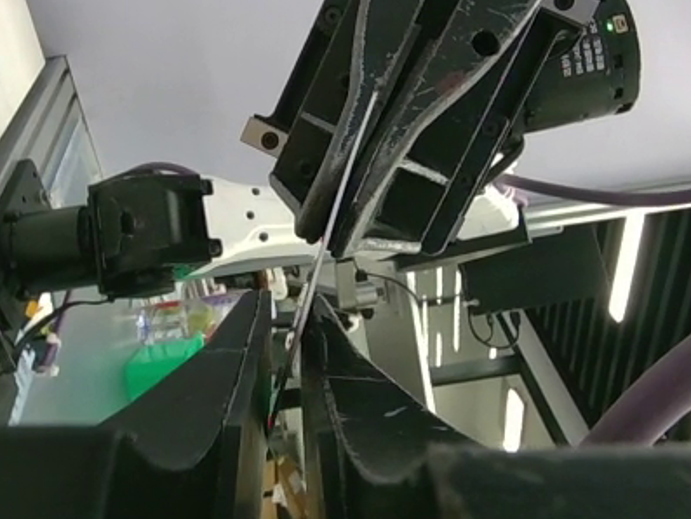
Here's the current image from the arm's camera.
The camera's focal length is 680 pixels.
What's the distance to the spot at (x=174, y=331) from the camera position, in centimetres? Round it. 90 centimetres.
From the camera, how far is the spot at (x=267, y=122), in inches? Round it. 9 inches.
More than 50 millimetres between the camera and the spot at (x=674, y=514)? No.
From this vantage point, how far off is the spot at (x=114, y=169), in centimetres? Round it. 80 centimetres.
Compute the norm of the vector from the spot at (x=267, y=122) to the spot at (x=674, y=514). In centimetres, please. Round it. 20 centimetres.
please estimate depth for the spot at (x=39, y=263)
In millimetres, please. 473 millimetres.
